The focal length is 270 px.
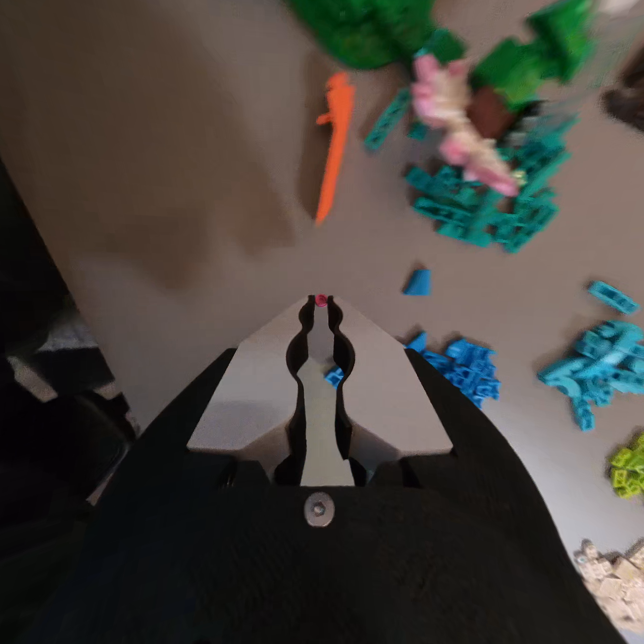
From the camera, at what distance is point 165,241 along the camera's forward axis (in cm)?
17.1

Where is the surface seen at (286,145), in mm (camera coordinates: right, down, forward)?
(-21, -102, 155)

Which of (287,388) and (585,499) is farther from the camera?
(585,499)

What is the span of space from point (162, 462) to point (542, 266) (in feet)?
0.721

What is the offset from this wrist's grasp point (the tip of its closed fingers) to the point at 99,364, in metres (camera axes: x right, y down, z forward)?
(-0.303, 0.072, 0.216)

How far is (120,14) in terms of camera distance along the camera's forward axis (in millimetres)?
139

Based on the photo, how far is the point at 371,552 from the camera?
0.147 ft

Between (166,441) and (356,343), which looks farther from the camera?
(356,343)

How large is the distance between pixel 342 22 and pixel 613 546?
17.45 inches

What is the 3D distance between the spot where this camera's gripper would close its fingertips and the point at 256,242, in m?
0.058

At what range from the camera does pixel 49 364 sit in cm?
33.7

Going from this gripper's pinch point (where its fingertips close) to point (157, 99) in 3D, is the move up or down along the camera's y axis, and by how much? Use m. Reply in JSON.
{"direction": "up", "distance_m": 0.110}

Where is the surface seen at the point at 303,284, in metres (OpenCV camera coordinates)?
(-0.012, -0.024, 0.178)

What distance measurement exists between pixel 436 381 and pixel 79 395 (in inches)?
10.03

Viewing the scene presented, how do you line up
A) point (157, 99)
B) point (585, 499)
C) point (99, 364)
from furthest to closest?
point (99, 364), point (585, 499), point (157, 99)

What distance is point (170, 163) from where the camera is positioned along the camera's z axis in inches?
6.25

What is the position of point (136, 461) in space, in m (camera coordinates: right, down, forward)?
(-0.043, 0.032, 0.062)

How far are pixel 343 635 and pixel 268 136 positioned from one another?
192 mm

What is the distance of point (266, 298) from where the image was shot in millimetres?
181

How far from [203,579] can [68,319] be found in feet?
1.149

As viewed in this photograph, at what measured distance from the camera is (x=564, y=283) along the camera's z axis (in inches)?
6.91

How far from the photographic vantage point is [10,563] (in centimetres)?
15.6

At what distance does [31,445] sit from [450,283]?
316 millimetres

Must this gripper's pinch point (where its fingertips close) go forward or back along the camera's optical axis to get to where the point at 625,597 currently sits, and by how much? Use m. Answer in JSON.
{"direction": "forward", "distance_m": 0.100}

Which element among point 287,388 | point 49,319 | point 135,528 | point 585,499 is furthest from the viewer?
point 49,319

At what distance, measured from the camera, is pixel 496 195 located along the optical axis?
153 millimetres

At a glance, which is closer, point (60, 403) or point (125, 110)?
point (125, 110)
